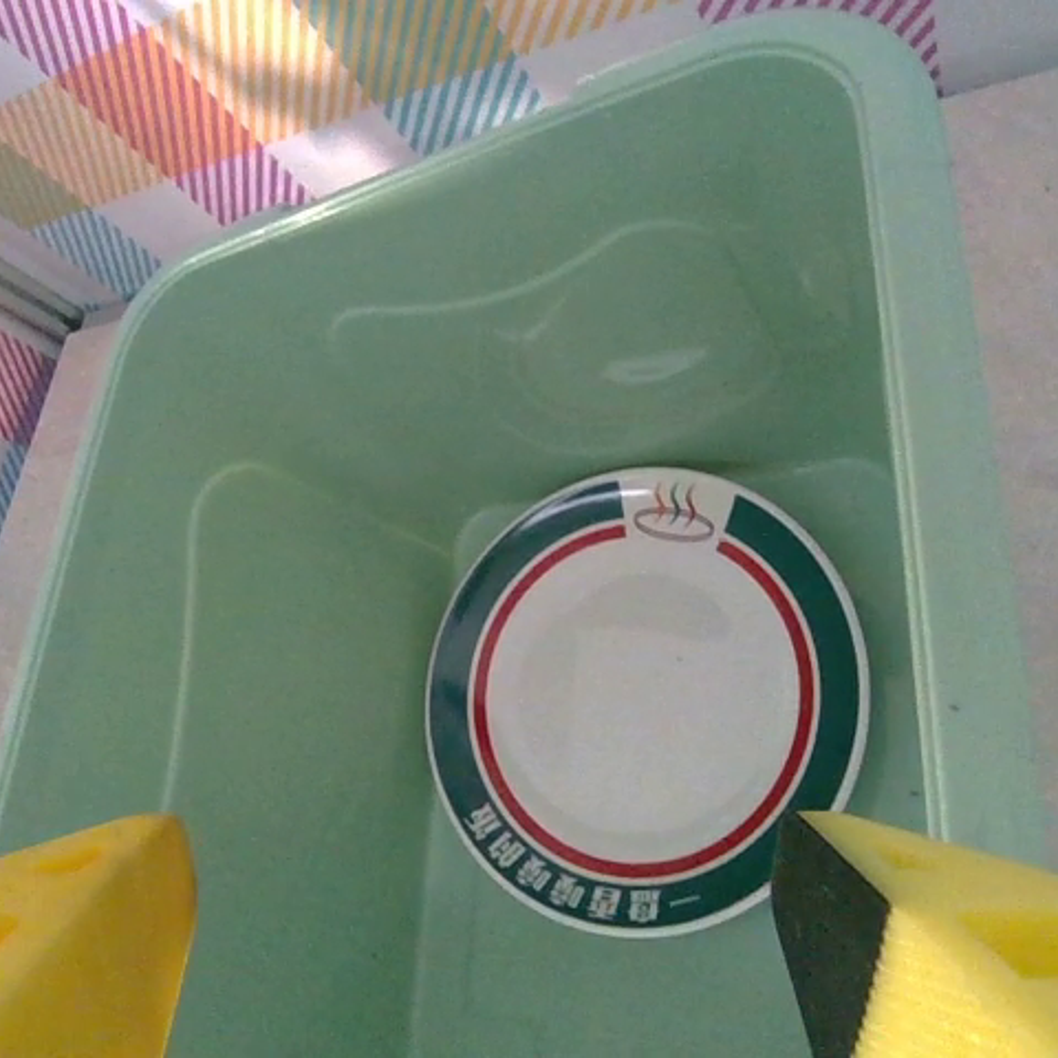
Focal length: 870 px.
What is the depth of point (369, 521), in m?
0.36
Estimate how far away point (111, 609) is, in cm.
26.8
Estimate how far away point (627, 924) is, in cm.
30.6
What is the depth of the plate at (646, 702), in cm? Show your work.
Physical size ≈ 17.9 cm
Edges: (489, 874), (800, 527)
Size in pixels = √((800 - 489)² + (874 - 527)²) = 466 px
Depth = focal length × physical size / size in pixels = 870 × 17.9 / 466 = 33.4 cm
